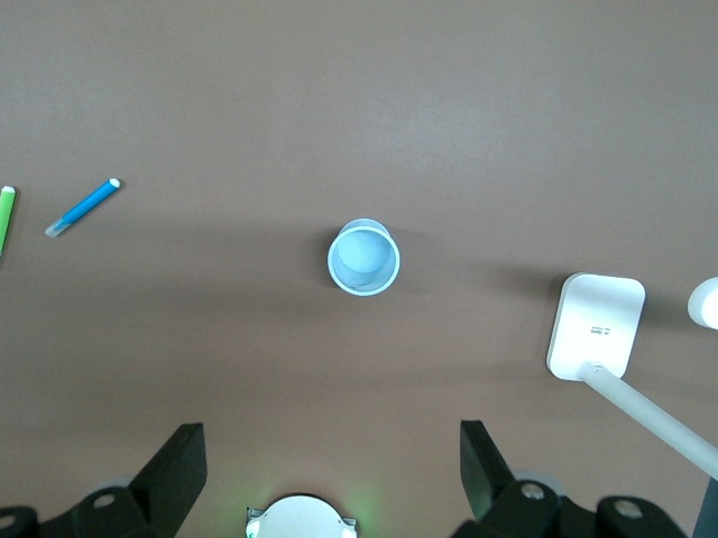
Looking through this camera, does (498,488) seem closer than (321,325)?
Yes

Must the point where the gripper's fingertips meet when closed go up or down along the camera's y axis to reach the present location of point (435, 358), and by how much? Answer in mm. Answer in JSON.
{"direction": "down", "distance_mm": 77}

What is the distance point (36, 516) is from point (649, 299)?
75.7 centimetres

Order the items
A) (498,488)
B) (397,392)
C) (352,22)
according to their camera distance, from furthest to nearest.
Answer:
1. (397,392)
2. (352,22)
3. (498,488)

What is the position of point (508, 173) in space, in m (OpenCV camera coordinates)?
(0.209, -0.139, 0.616)

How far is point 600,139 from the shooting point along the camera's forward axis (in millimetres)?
606

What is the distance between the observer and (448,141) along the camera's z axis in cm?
60.7

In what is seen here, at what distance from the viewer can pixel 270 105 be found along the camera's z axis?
0.596m

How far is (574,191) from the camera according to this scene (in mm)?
622

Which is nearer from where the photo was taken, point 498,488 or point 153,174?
point 498,488

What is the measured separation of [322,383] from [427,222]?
301 mm

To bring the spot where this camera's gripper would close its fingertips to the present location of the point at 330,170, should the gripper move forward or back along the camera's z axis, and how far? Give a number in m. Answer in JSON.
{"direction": "forward", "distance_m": 0.452}

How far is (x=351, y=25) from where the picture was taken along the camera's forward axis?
0.574 metres

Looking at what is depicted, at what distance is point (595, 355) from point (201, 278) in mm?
608

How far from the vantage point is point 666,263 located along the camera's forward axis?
644 millimetres

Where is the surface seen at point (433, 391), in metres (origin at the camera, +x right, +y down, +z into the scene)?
(0.115, 0.193, 0.691)

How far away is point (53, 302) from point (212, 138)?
35.5 centimetres

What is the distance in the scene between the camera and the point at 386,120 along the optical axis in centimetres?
60.1

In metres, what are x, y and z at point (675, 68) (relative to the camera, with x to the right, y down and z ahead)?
(0.428, -0.275, 0.585)

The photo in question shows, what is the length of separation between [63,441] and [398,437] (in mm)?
554

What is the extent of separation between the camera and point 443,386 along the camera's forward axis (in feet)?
2.260

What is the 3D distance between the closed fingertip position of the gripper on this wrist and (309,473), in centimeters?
63.1

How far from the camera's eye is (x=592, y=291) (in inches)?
25.15

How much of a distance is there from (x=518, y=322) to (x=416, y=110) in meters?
0.350

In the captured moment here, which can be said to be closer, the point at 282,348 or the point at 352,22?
the point at 352,22

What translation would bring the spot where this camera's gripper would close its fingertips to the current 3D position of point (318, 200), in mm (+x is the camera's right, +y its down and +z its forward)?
(-52, -162, 461)

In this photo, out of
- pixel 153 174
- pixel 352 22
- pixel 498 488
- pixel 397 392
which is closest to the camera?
pixel 498 488
